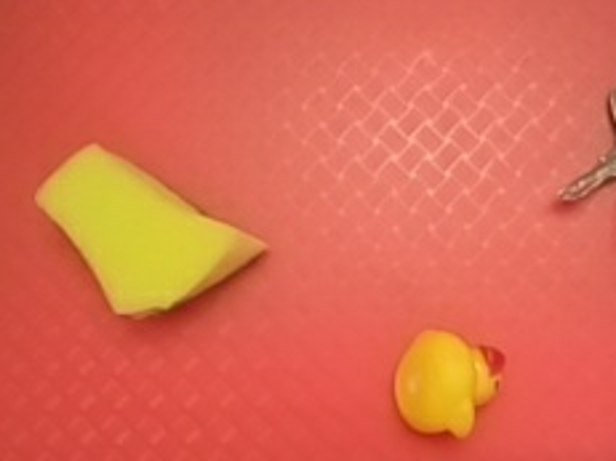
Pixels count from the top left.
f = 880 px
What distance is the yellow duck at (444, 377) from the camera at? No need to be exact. ~10 inches
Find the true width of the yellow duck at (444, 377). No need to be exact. ~1 inch
